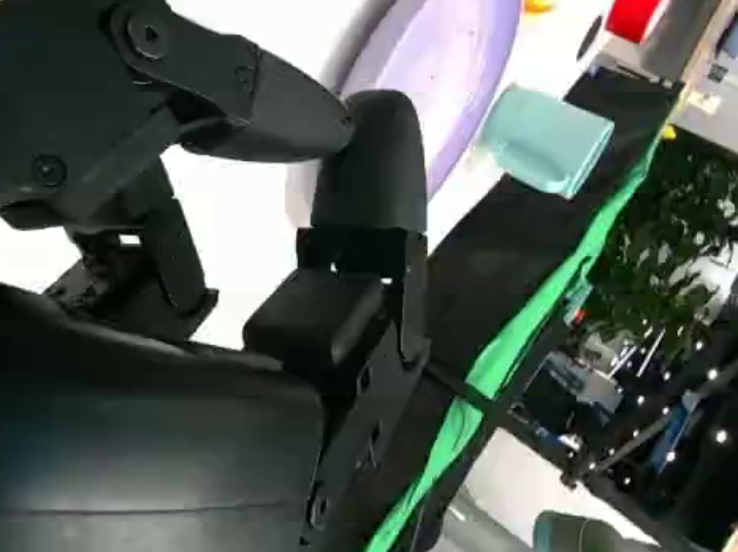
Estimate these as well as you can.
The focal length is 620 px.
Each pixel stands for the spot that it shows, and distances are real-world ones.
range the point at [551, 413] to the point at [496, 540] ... 3.01 m
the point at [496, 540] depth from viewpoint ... 1.67 m
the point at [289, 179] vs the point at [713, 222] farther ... the point at [713, 222]
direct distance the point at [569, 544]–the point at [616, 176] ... 0.83 m
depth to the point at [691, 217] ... 3.95 m
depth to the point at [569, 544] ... 1.41 m
